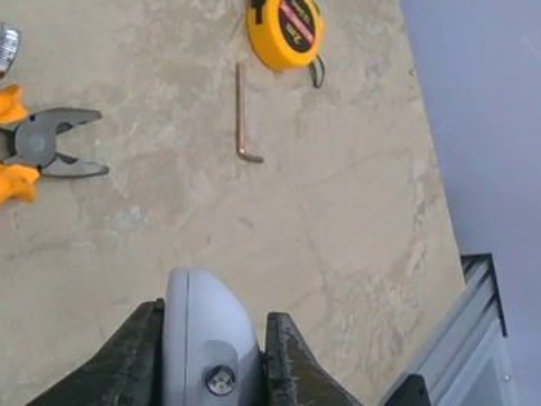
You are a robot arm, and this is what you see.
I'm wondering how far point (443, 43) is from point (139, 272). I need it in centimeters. Straight line: 42.9 cm.
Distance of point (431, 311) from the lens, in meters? It's 0.604 m away.
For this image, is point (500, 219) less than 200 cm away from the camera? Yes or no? yes
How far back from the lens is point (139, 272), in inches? Around 13.6 in.
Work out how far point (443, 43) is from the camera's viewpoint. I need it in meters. The depth is 0.649 m.
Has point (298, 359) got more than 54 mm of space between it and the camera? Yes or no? yes
